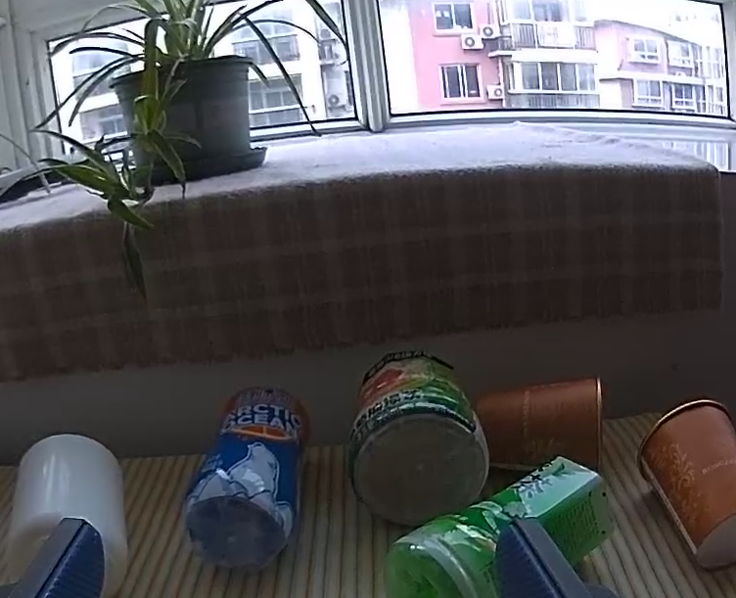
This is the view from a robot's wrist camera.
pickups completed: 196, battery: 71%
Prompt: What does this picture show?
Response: Several containers, paper cups and a white roll lie on a striped surface below a cloth-covered ledge by a window.

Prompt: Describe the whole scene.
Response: A potted plant sits on a cloth-covered ledge in front of a window, with pink and pale buildings outside. Below it, a white roll, a blue container, a clear-bottomed container with a colourful label, a green package and two brown cups lie on a striped surface. Two dark blue gripper tips show at the bottom edge.

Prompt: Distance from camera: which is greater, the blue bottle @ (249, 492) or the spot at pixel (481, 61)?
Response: Probably the spot at pixel (481, 61).

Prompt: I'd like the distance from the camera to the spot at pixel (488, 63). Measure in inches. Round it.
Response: 46 in.

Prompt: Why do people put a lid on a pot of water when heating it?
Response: A lid traps heat and steam, so the water boils sooner.

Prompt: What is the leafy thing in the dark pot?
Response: It is a potted plant with long, narrow leaves.

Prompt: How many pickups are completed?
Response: 196 pickups

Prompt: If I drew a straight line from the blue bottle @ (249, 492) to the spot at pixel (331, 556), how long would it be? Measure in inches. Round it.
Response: Just about 3 in.

